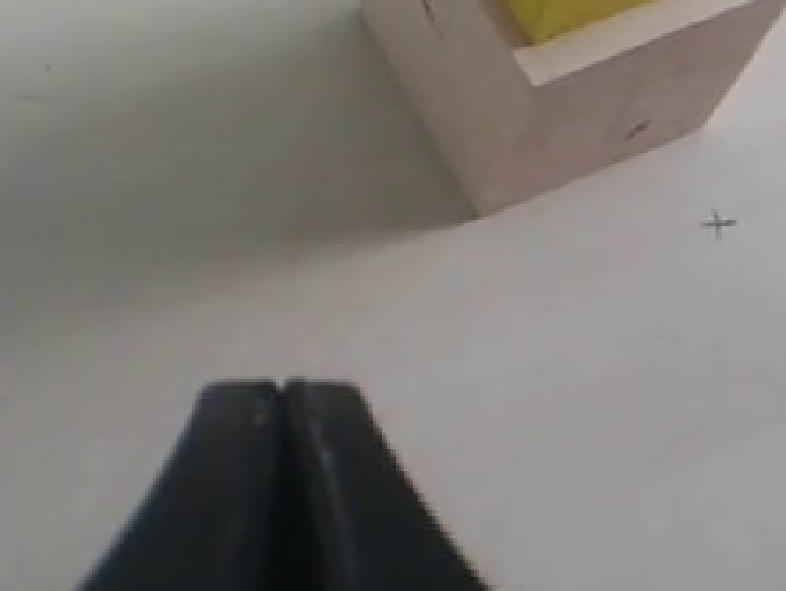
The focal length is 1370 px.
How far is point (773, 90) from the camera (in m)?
0.421
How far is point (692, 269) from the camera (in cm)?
39.1
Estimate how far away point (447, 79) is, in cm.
37.8
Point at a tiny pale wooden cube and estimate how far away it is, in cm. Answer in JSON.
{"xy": [522, 118], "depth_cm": 34.1}
